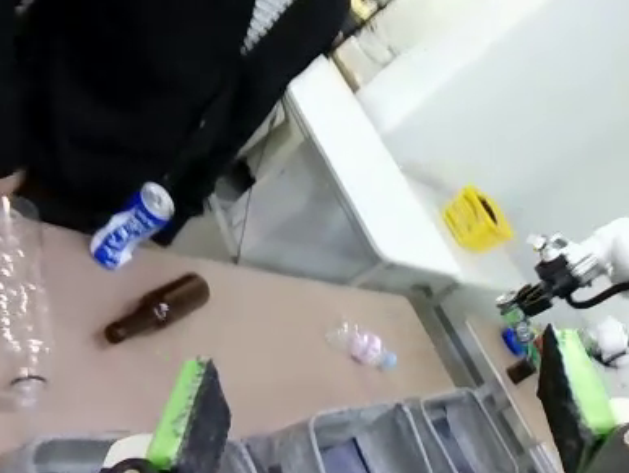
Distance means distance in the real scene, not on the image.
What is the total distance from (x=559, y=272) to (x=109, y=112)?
91.4 cm

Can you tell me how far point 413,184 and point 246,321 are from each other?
1709 mm

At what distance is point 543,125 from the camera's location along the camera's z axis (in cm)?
287.8

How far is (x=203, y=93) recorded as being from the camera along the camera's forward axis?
29.76 inches

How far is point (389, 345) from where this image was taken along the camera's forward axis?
126.1 centimetres

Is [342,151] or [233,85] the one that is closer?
[233,85]

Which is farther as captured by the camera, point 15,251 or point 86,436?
point 15,251

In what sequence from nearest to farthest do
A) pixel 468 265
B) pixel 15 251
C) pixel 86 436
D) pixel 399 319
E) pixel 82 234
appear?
pixel 86 436 < pixel 15 251 < pixel 82 234 < pixel 399 319 < pixel 468 265

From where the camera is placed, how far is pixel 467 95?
93.94 inches

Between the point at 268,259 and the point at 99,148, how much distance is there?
2.02 meters

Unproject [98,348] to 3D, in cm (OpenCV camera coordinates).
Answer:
(-26.2, 13.7, 67.6)

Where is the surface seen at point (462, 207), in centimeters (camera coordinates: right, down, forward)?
(64.8, -12.5, 253.1)

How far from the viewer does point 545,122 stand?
2.85m

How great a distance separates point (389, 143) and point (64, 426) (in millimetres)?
2055

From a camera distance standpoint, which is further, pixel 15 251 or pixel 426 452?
pixel 426 452

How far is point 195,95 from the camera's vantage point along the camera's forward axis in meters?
0.74

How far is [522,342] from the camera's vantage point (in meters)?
2.41

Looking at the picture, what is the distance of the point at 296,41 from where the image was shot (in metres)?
0.80

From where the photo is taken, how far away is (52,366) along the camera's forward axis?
0.61 meters

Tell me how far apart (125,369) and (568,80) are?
2573 millimetres

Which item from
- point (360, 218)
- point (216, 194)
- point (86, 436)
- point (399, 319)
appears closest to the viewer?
point (86, 436)

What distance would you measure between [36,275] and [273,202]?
2.05m

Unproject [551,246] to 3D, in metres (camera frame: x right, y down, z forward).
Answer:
(0.501, 0.025, 1.180)
